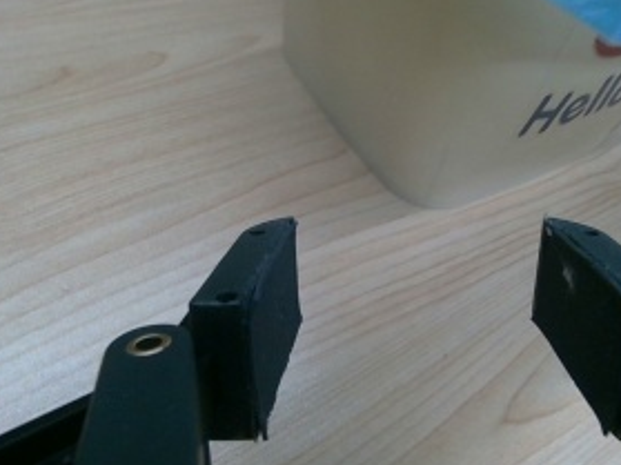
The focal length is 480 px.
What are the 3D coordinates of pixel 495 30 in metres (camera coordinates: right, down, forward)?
(0.053, -0.059, 0.133)

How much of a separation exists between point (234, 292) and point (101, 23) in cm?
23.3

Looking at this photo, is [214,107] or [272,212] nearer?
[272,212]

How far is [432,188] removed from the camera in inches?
7.54

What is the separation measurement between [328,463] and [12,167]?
0.515 ft

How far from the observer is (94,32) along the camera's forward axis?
0.818 feet

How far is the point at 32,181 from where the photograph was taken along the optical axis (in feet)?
0.625

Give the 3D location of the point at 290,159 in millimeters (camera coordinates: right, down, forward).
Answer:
(-8, -32, 211)

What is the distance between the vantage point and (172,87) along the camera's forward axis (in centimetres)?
23.1

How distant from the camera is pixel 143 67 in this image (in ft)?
0.779

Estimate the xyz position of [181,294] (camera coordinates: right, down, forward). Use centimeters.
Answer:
(-4.3, 2.1, 16.8)

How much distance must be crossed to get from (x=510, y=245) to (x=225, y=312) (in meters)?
0.157

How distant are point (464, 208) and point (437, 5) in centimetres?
9.2

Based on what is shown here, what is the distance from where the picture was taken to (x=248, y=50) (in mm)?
256

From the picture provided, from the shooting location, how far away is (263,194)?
0.649ft

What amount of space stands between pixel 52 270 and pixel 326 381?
0.098 metres

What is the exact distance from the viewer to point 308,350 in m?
0.160

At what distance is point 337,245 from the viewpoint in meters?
0.186

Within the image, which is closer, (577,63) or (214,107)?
(577,63)

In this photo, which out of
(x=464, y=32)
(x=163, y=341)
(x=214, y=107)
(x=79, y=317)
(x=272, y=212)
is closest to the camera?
(x=163, y=341)

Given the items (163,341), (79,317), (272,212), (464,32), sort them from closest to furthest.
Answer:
1. (163,341)
2. (464,32)
3. (79,317)
4. (272,212)

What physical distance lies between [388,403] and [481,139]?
0.099 metres

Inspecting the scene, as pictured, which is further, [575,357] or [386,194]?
[386,194]
